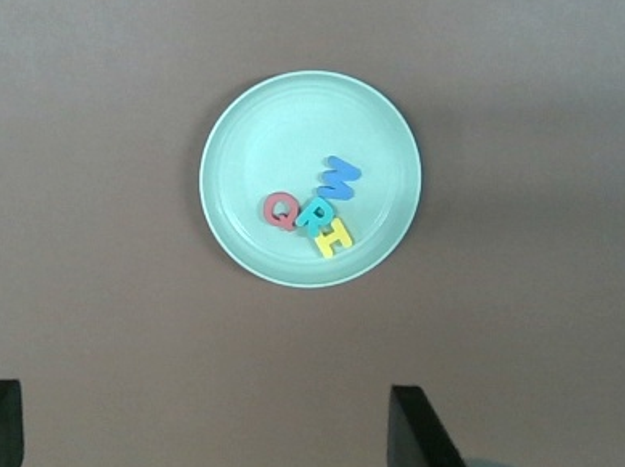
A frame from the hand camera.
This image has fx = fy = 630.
Please give the horizontal and the vertical move that line up the jaws with the green plate located at (370, 117). Answer in inches. Round it.
right by 5 inches; up by 3 inches

How much reach is still needed along the approach axis to get level with the green plate located at (370, 117) in inches? Round it.
16 inches

